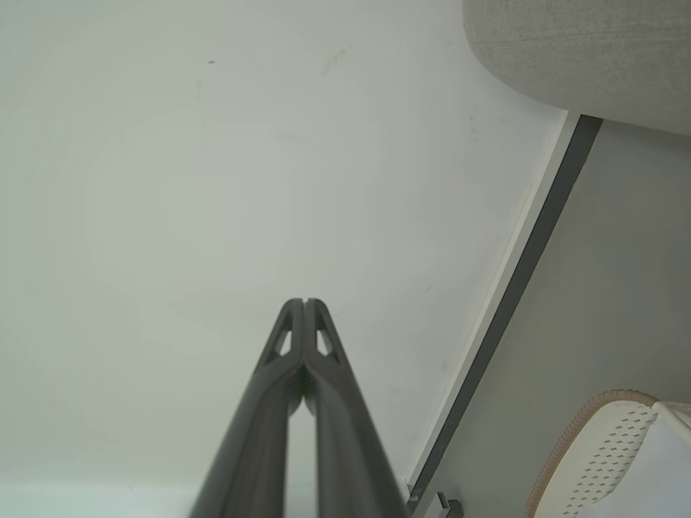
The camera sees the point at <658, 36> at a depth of 0.19 m.
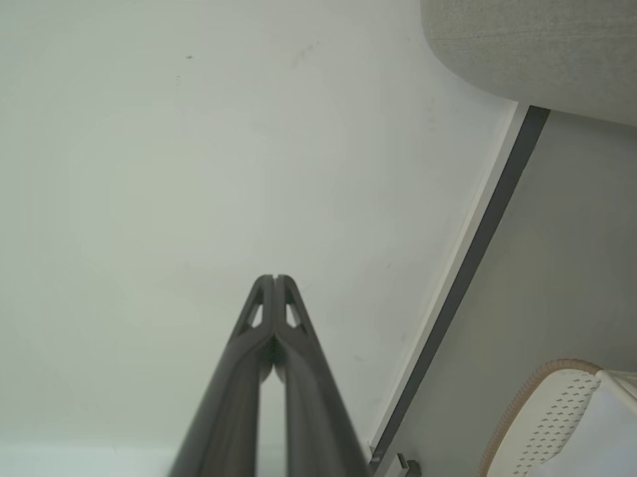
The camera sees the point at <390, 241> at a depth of 0.67 m.
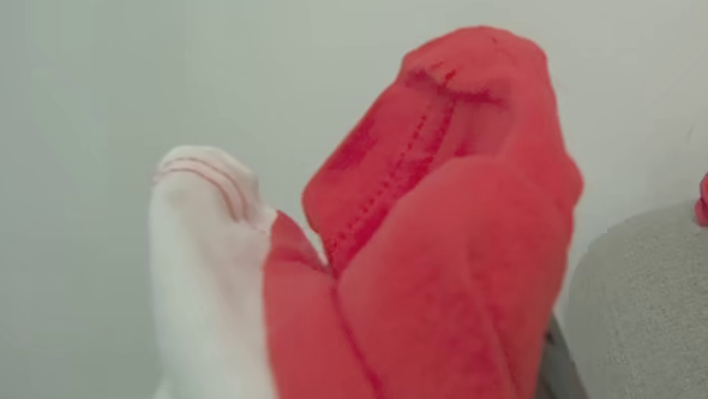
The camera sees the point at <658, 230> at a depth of 0.45 m.
